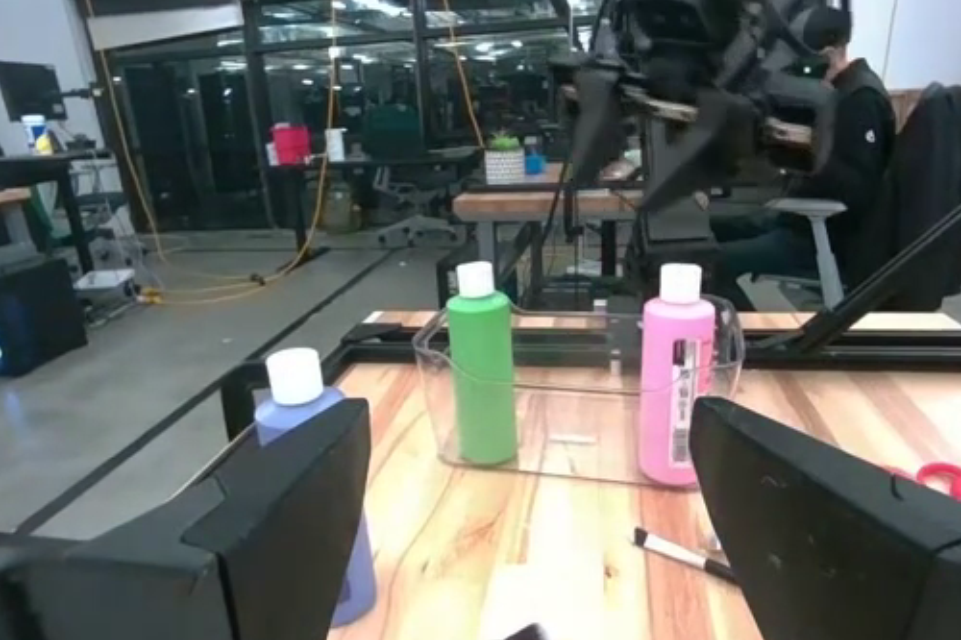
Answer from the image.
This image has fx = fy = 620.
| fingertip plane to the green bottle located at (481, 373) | 345 mm |
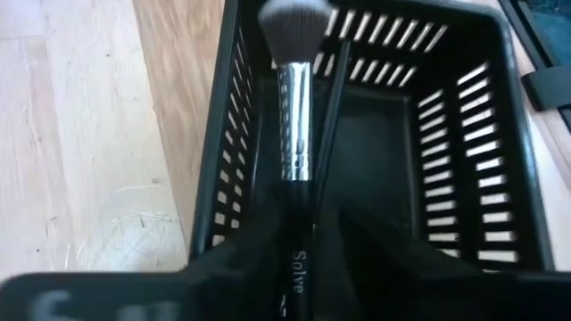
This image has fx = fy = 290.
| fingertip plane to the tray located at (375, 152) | 49 mm |
